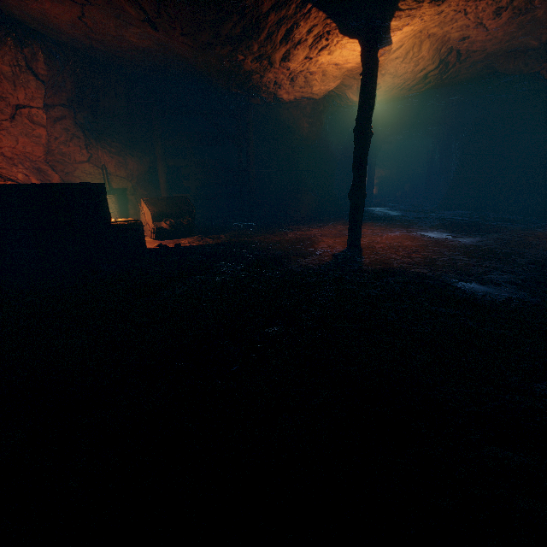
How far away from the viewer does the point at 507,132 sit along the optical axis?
44.9ft

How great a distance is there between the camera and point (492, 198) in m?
14.1

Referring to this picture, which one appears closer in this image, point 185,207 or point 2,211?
point 2,211

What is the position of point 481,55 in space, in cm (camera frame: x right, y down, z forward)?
(614, -644, 806)

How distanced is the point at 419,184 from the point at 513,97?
11.1m

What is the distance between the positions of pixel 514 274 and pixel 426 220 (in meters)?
7.33

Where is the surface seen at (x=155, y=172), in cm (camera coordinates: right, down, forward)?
(-506, -436, 1178)

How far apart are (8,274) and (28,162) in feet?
16.4

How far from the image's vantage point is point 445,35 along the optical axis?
729cm

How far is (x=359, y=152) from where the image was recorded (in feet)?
21.2

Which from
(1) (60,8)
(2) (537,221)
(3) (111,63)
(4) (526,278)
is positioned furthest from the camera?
(2) (537,221)

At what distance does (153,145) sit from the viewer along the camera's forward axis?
11047 millimetres

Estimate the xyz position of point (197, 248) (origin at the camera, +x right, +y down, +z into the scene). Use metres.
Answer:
(-2.09, -0.70, 7.56)

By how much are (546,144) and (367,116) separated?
13282mm

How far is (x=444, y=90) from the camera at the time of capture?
11.6 metres

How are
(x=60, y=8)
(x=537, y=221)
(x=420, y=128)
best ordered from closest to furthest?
(x=60, y=8) < (x=537, y=221) < (x=420, y=128)

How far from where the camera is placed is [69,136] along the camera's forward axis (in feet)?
29.6

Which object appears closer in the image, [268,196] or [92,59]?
[92,59]

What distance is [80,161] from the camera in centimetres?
952

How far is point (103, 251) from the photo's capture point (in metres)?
6.27

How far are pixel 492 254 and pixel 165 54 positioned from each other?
32.2 ft

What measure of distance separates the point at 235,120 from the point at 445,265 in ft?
32.5

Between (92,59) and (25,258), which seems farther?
(92,59)
